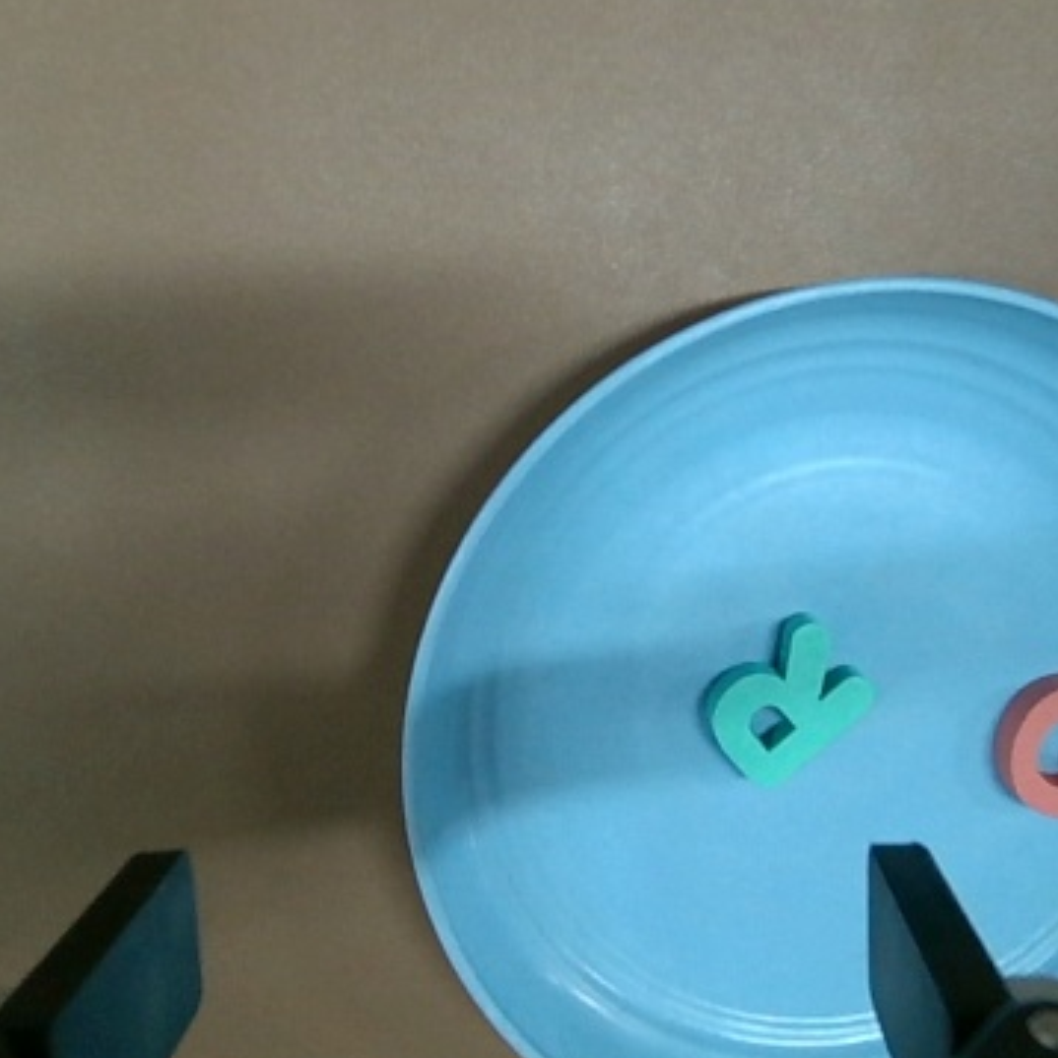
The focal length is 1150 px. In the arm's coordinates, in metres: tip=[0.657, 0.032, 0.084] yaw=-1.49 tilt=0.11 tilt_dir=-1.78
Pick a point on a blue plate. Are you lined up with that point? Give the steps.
Blue plate: pixel (929, 500)
Where the gripper would land: (517, 677)
Error right in the picture ≈ 0.091 m
Error up in the picture ≈ 0.033 m
Picture right, in the arm's axes = (cos(yaw), sin(yaw)) = (cos(-1.49), sin(-1.49)) = (0.081, -0.997)
Picture up, in the arm's axes = (-sin(yaw), cos(yaw)) = (0.997, 0.081)
Move = error right × picture right + error up × picture up = 0.091 × (0.081, -0.997) + 0.033 × (0.997, 0.081) = (0.040, -0.088) m
Goal = tip + move = (0.657, 0.032) + (0.040, -0.088) = (0.697, -0.056) m
Distance to move = √(0.040² + (-0.088)²) = 0.097 m
Lined up (within 0.02 m)? 0.097 ≥ 0.02, so no
